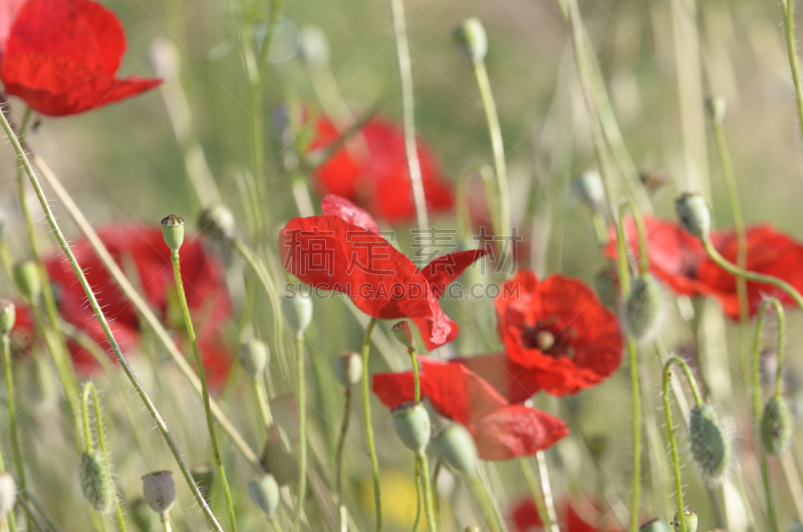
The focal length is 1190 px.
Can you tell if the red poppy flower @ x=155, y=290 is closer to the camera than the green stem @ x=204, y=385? no
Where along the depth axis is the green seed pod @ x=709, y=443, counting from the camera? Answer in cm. 28.2 centimetres
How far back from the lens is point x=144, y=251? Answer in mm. 407 millimetres
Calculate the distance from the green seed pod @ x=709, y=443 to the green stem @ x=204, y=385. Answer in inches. 4.7 inches
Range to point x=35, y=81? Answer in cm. 31.3 centimetres
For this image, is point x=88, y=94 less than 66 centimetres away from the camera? yes
